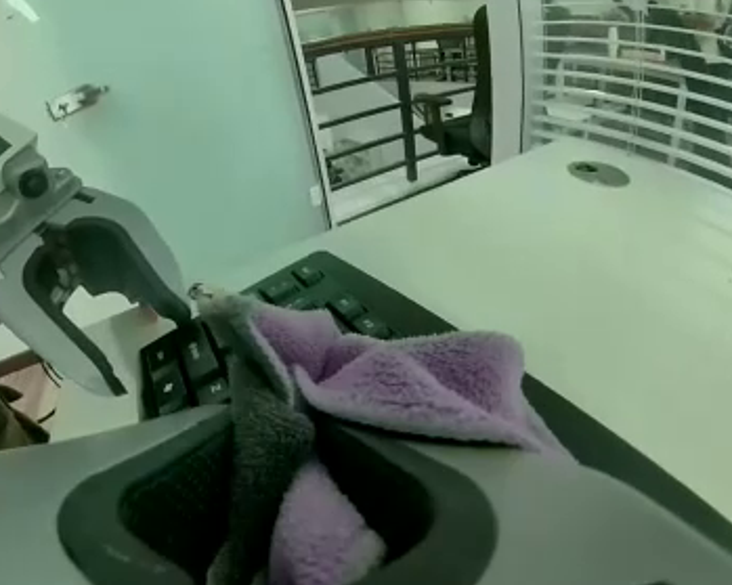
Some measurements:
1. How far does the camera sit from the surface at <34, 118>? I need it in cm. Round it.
61 centimetres
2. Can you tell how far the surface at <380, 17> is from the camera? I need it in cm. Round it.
266 centimetres
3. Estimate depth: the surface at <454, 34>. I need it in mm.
1737 millimetres
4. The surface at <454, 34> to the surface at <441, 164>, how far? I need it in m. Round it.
0.90 metres
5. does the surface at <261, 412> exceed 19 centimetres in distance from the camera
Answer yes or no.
no
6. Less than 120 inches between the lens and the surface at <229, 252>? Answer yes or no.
yes
